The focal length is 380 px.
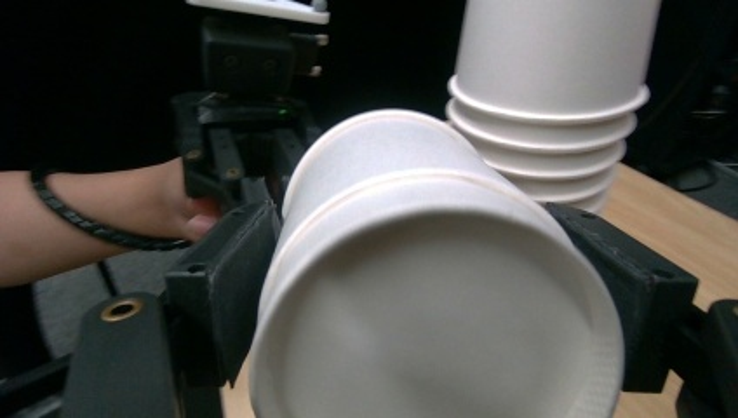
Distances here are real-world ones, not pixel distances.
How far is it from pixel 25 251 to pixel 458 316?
1.180ft

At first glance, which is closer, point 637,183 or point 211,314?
point 211,314

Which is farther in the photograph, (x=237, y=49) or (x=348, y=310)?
(x=237, y=49)

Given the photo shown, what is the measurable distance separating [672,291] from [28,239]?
381 millimetres

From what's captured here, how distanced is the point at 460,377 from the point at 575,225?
0.144ft

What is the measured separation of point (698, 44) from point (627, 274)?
154.9 centimetres

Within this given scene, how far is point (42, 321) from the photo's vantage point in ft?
3.547

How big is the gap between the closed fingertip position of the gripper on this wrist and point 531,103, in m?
0.096

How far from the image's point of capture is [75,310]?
111.1 cm

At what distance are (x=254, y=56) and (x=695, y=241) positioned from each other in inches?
20.06

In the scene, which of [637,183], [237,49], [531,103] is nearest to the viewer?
[531,103]

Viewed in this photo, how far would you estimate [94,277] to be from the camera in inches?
47.94

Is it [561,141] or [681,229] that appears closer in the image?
[561,141]

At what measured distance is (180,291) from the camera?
2.52 inches

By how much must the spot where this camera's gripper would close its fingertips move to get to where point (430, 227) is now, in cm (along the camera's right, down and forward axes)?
(0.1, -0.4, -5.4)

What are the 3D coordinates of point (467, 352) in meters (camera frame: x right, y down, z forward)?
(0.017, 0.025, 0.066)

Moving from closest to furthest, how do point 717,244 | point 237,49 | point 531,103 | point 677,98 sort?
point 531,103 → point 237,49 → point 717,244 → point 677,98

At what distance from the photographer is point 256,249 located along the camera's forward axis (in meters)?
0.082

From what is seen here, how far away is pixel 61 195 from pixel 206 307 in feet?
0.959

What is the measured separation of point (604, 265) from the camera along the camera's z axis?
75mm

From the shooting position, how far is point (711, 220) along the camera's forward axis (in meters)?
0.461

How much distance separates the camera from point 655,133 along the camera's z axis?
1384 millimetres

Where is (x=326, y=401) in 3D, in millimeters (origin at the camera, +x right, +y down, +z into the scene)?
(-7, 34, 67)

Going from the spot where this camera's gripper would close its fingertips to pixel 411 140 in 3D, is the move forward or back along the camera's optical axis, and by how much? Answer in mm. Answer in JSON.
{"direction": "back", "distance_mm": 29}

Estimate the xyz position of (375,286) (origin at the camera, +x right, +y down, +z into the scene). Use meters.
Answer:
(0.001, 0.013, 0.062)

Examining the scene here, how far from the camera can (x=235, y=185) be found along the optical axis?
158 millimetres

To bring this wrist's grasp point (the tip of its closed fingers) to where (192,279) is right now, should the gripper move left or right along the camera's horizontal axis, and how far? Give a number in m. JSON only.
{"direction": "left", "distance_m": 0.038}
